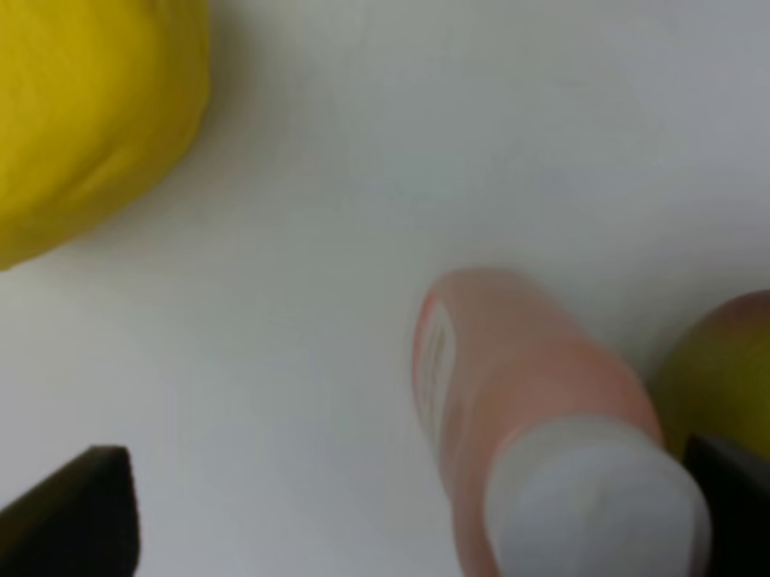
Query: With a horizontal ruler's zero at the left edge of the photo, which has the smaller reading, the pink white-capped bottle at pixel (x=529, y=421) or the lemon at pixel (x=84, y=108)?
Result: the lemon
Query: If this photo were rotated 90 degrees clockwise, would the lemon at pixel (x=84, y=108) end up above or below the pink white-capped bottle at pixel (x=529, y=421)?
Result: above
